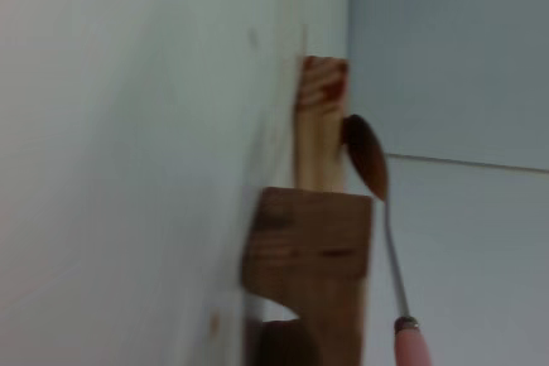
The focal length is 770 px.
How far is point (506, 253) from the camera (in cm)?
61.2
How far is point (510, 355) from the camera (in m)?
0.71
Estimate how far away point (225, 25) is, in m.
0.15
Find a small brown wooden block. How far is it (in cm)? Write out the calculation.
Location: (306, 261)
Opposite edges: (244, 284), (363, 292)
Apparent size = √((363 − 244)² + (292 − 284)²) = 119 px
Real size ≈ 2.8 cm
Depth = focal length × real size ÷ apparent size = 770 × 2.8 ÷ 119 = 18.1 cm
